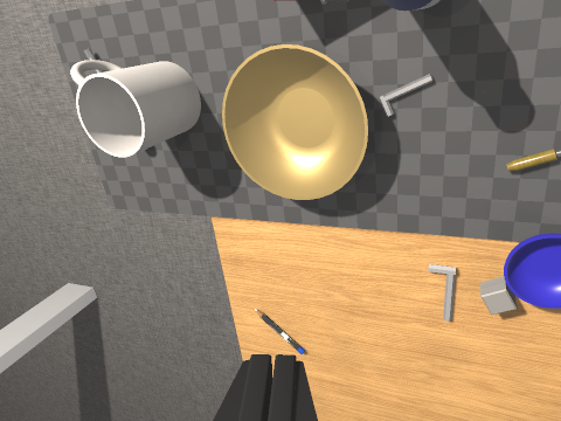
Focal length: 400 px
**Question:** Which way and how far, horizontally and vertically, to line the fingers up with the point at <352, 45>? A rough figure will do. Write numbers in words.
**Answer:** right: five centimetres; up: seven centimetres

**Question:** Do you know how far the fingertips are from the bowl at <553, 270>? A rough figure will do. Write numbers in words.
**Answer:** thirty-eight centimetres

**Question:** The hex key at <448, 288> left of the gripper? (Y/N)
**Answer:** N

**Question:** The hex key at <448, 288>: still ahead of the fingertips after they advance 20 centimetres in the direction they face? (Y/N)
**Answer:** Y

